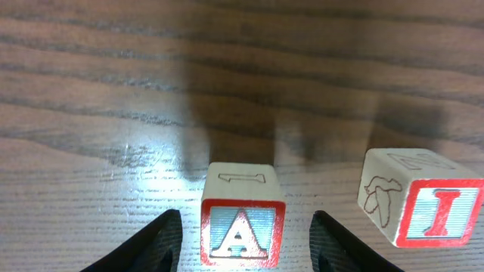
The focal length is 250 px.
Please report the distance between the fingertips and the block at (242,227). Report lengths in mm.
10
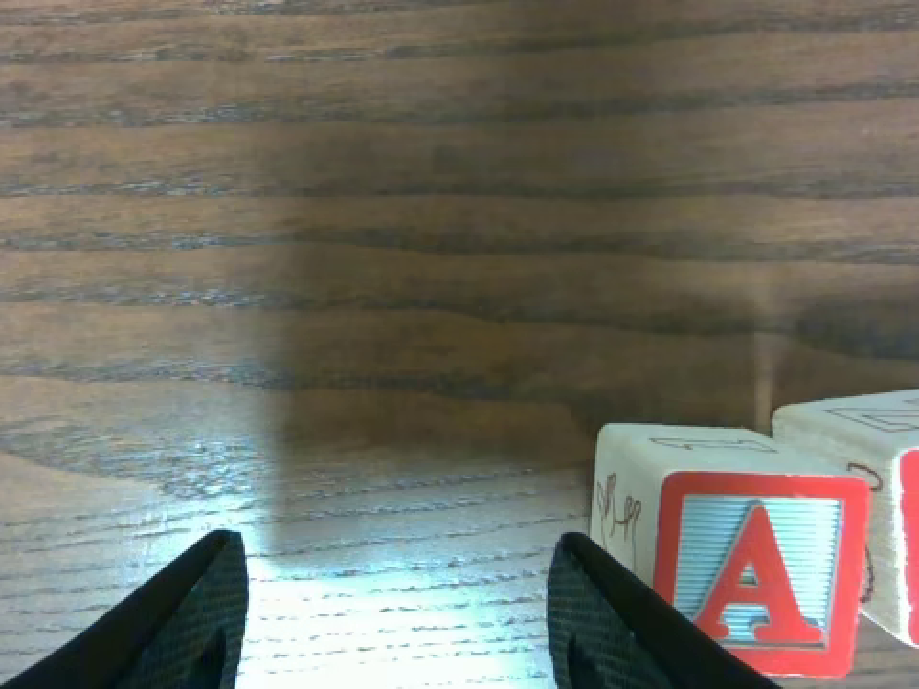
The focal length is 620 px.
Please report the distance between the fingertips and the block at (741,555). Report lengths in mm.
51
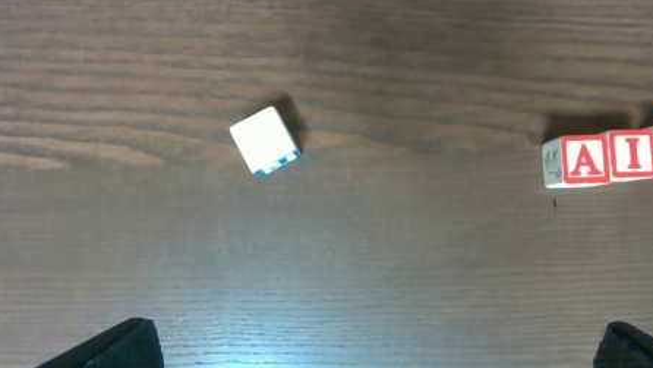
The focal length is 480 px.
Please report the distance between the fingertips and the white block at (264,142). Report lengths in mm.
204
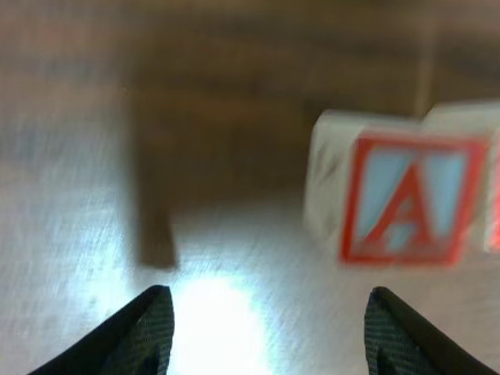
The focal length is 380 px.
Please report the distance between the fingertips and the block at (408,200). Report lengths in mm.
45
